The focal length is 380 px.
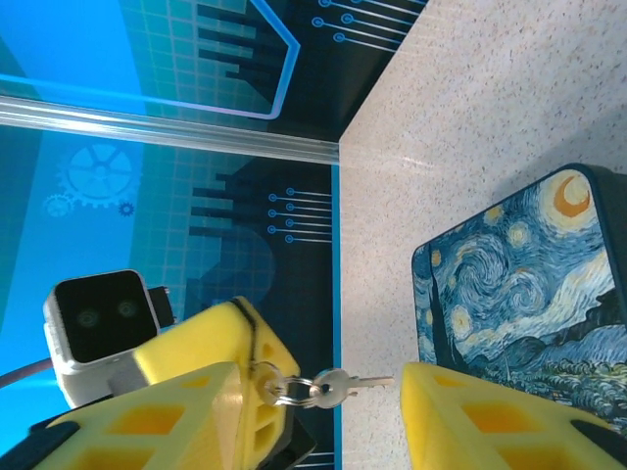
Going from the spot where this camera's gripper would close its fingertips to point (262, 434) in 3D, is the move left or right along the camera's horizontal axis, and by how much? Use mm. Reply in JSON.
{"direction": "left", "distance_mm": 21}

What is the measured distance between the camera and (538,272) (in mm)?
201

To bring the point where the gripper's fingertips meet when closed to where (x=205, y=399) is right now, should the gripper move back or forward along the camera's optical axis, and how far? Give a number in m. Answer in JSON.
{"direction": "back", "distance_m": 0.021}

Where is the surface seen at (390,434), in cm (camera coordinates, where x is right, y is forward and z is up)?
(10.0, 50.6, -26.0)

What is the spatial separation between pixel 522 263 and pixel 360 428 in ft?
1.615

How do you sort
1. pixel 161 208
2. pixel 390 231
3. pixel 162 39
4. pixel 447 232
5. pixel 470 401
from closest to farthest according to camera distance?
pixel 470 401, pixel 447 232, pixel 390 231, pixel 162 39, pixel 161 208

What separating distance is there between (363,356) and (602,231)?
48.4 cm

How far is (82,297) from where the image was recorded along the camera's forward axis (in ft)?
0.606

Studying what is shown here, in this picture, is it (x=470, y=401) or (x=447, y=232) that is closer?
(x=470, y=401)

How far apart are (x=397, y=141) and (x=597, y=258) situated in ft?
1.356

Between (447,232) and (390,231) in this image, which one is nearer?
(447,232)

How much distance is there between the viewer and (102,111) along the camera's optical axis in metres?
0.779

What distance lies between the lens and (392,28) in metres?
0.567

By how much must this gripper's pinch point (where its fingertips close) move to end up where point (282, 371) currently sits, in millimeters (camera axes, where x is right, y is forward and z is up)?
(-13, 44, -13)

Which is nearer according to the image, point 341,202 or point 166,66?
point 166,66

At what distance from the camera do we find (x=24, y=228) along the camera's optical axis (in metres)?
0.714

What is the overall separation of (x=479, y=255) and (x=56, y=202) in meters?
0.788

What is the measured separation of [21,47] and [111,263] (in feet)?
1.277

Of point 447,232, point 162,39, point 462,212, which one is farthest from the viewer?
point 162,39

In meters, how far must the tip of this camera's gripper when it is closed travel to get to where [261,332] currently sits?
0.038

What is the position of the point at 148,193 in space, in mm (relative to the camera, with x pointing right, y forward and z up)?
(-343, 787, 94)

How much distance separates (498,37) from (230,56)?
16.99 inches

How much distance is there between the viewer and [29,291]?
2.260ft

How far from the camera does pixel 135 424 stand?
0.233 ft

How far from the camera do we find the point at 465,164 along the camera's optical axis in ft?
1.288

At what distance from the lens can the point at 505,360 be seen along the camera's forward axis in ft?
0.721

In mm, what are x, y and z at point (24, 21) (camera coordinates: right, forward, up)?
(-435, 572, 328)
